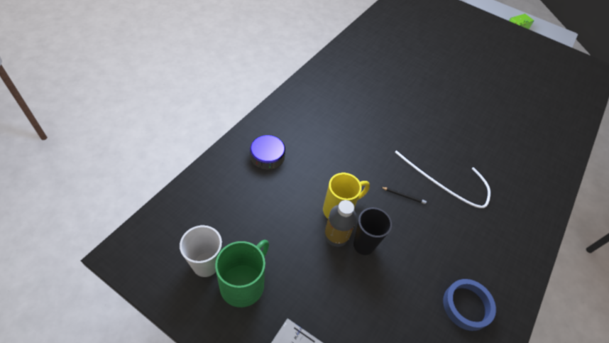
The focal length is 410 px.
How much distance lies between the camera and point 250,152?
96.8 centimetres

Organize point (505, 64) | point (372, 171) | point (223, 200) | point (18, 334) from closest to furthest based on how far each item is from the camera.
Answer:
point (223, 200), point (372, 171), point (505, 64), point (18, 334)

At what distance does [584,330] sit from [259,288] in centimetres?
153.2

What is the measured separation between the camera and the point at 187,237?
2.513 feet

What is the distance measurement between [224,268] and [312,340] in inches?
8.44

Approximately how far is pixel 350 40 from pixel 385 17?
0.193 metres

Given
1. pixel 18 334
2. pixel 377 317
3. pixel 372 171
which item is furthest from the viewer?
pixel 18 334

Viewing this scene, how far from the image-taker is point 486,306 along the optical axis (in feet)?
2.706

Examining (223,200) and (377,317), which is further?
(223,200)

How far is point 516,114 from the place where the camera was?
1.181 meters

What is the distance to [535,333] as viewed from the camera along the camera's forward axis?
5.234 feet

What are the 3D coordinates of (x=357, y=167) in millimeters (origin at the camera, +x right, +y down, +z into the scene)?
(131, -9, 1011)

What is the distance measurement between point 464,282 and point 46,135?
193.8cm

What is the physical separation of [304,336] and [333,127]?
1.794 feet

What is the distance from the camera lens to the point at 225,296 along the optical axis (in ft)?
2.504

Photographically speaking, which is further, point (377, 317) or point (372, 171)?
point (372, 171)

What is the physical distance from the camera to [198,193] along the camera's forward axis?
36.39 inches

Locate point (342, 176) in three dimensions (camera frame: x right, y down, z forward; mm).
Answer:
(82, 11, 880)

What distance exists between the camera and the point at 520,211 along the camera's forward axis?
3.219 feet

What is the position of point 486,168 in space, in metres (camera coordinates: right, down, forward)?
(0.467, -0.007, 1.050)

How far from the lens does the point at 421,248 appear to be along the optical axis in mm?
896

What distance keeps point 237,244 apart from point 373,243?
27.0 cm
